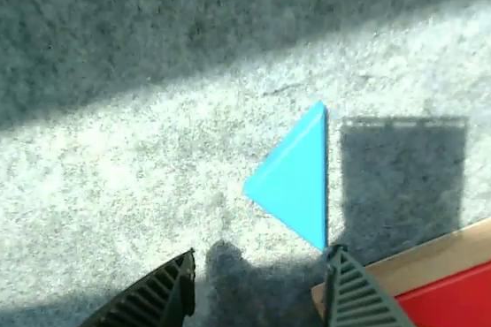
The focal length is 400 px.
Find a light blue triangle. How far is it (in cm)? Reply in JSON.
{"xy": [298, 181], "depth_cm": 12.4}
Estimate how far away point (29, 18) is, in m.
0.11
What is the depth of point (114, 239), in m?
0.14
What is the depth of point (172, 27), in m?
0.11
